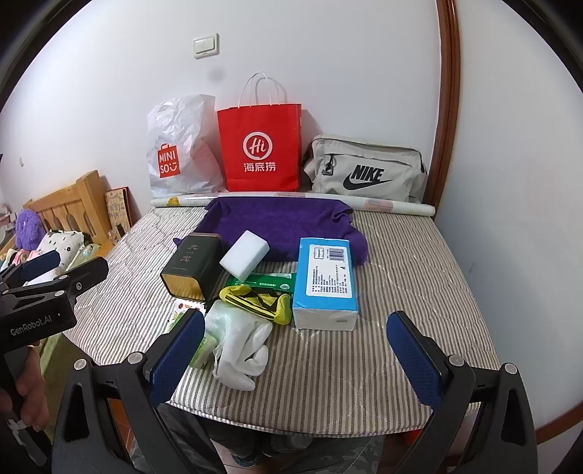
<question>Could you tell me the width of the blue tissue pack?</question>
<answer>86 millimetres</answer>
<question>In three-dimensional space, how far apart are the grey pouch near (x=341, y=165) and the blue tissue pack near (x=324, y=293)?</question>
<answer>415 millimetres</answer>
